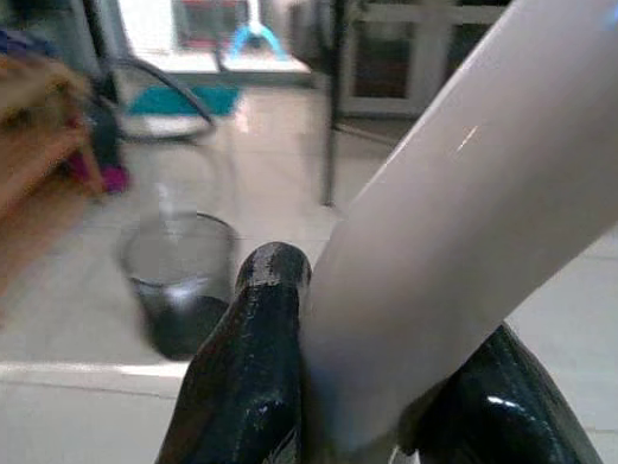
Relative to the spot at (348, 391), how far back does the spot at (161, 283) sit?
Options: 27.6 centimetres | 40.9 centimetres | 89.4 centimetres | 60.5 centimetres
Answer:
89.4 centimetres
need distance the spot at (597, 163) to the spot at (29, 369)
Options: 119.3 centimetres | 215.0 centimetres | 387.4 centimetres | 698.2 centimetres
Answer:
119.3 centimetres
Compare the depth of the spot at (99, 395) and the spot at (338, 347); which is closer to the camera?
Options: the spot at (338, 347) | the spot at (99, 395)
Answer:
the spot at (338, 347)
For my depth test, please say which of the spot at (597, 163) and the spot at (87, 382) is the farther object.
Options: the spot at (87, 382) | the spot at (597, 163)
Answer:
the spot at (87, 382)
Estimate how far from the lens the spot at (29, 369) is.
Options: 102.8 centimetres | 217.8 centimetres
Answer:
102.8 centimetres
